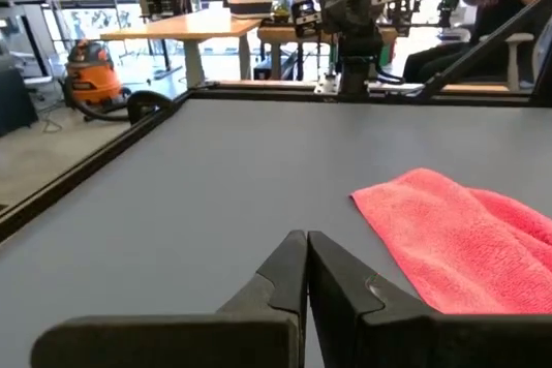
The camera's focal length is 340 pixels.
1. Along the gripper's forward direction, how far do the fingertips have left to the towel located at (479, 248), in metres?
0.178 metres
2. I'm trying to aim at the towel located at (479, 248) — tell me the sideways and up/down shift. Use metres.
Right 0.181 metres, then down 0.103 metres
